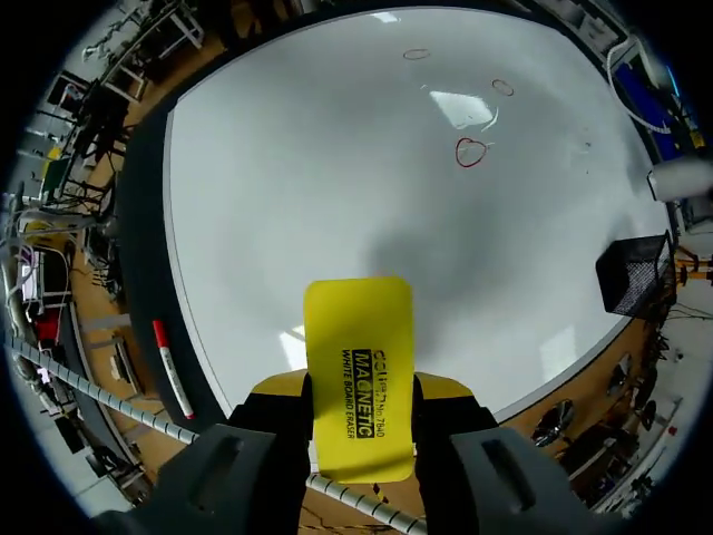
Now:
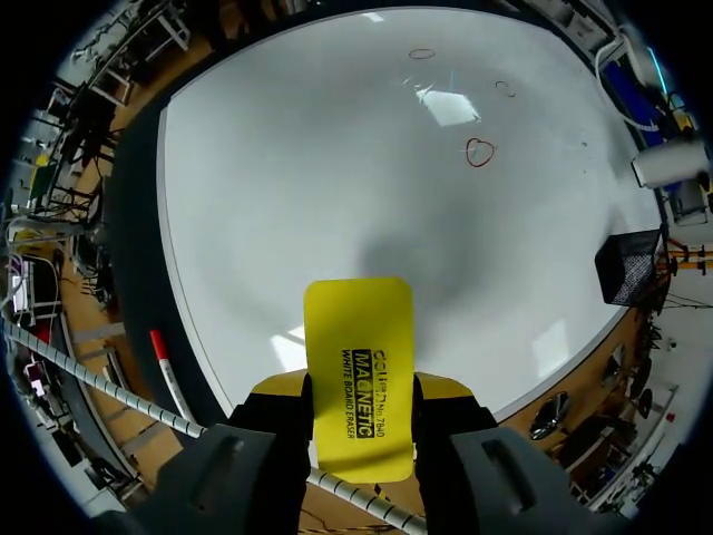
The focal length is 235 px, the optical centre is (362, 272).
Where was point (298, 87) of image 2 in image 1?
[301, 83]
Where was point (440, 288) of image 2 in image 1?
[442, 288]
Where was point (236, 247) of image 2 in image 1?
[237, 243]
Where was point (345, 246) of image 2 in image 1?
[344, 243]
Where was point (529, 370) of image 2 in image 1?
[534, 374]
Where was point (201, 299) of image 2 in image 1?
[201, 293]
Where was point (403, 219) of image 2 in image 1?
[405, 215]
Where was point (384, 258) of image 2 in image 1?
[384, 255]
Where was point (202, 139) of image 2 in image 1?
[206, 136]
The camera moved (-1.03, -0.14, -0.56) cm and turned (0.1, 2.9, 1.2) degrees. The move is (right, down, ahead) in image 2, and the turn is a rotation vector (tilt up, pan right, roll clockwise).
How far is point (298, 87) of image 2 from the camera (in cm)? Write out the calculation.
Match in image 1: (301, 83)
Lens distortion: too large to triangulate
Depth by eye: about 19.3 cm
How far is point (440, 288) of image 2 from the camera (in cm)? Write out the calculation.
Match in image 1: (442, 288)
Lens distortion: small
Without the rotation = (442, 288) rotated by (-0.1, -2.9, -1.2) degrees = (429, 287)
Shift in x = 429 - 440 = -11 px
Pixels from centre = 429 - 362 = 67 px
Depth = (focal length * move right - pixels from centre * move ahead) / shift = (235 * (-1.03) - 67 * (-0.56)) / (-11) = (-242.05 - (-37.52)) / (-11) = -204.53 / (-11) = 18.6 cm
